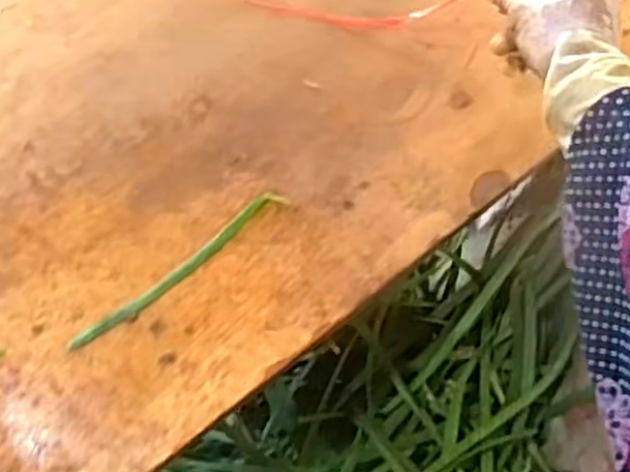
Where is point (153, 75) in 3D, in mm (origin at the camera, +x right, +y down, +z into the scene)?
(-114, -112, 537)

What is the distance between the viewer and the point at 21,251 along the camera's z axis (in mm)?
482

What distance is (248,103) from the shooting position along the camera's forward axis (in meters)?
0.528

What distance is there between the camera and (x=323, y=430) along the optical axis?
1.924 ft

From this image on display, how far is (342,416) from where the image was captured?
1.920 ft

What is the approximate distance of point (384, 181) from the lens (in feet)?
1.657

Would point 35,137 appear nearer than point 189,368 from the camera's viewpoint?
No

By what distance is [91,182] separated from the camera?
50.4 centimetres

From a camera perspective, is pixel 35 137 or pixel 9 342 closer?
pixel 9 342

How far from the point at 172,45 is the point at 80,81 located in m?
0.069

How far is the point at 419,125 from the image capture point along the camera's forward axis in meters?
0.528

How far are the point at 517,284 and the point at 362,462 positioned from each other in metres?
0.187

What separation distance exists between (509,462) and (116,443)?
299 mm

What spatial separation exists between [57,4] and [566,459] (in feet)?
1.692

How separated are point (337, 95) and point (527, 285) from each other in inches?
8.52

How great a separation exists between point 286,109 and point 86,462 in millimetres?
265

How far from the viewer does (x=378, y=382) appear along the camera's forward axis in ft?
1.963

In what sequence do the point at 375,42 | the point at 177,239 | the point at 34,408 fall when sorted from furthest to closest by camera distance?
1. the point at 375,42
2. the point at 177,239
3. the point at 34,408

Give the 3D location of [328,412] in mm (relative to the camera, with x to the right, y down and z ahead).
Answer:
(11, 140, 588)

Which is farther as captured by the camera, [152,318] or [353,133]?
[353,133]

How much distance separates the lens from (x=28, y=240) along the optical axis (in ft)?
1.593

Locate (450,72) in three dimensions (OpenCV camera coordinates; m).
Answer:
(0.096, -0.116, 0.540)

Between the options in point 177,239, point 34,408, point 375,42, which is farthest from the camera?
point 375,42
